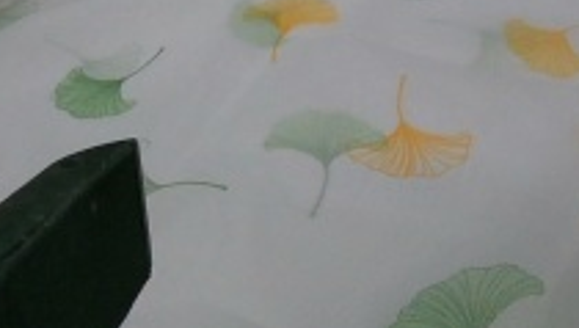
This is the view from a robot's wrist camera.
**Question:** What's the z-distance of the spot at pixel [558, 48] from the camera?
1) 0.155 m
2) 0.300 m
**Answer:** 2

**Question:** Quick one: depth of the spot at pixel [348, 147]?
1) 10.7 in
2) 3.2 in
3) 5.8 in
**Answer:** 1

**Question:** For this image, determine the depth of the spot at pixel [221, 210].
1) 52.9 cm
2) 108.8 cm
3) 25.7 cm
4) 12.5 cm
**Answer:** 3

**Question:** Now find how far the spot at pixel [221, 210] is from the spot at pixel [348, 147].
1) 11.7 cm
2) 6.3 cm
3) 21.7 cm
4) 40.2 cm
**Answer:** 2

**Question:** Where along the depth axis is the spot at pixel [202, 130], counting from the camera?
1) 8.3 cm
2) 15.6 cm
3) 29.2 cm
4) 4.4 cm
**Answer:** 3

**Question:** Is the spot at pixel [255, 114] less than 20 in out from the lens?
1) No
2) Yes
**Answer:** 2

